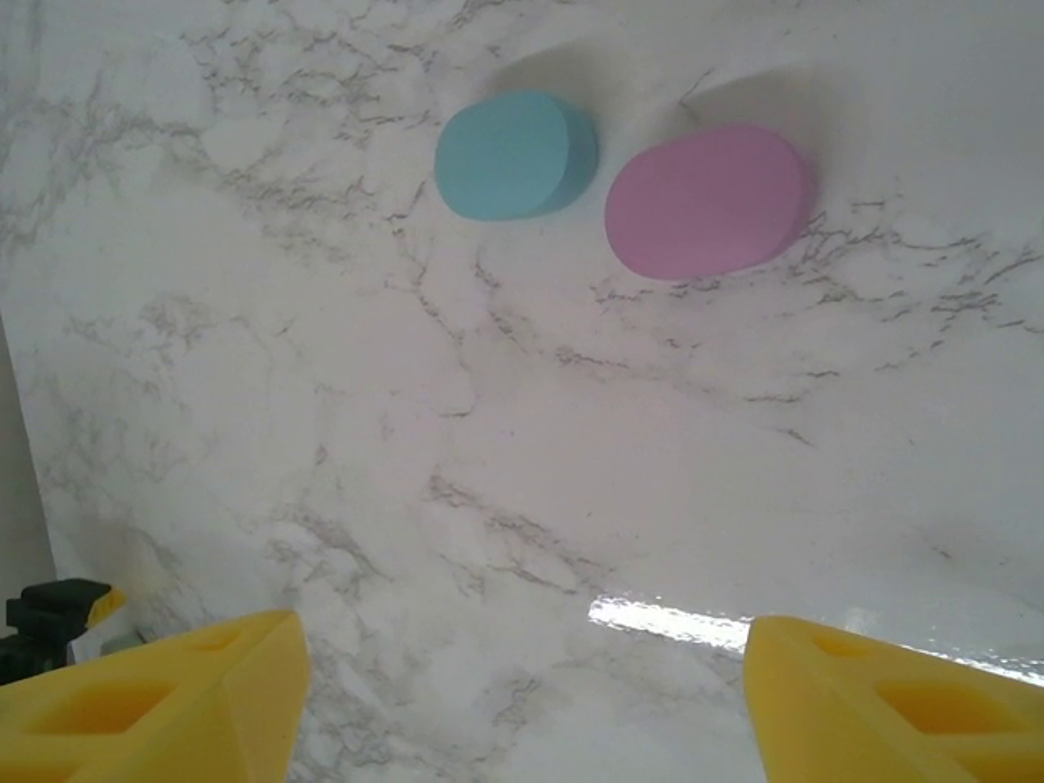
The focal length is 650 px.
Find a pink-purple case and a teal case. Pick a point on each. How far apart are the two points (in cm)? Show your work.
Pink-purple case: at (708, 199), depth ≈ 18.2 cm
Teal case: at (516, 155), depth ≈ 21.8 cm
Offset in the image plane ≈ 6.1 cm
Depth offset = 21.8 - 18.2 = 3.6 cm
Straight-line distance = √(offset in the image plane² + depth offset²) = √(6.1² + 3.6²) = 7.1 cm
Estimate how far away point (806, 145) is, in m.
0.19
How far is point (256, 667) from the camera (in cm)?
7.7
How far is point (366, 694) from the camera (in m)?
0.36
